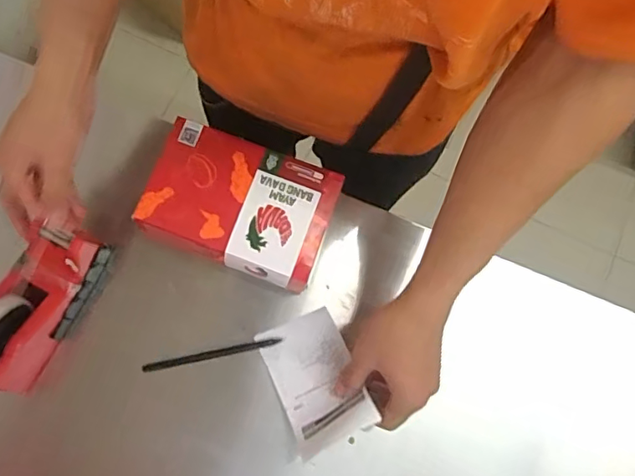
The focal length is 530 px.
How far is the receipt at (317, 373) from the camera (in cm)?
49.7
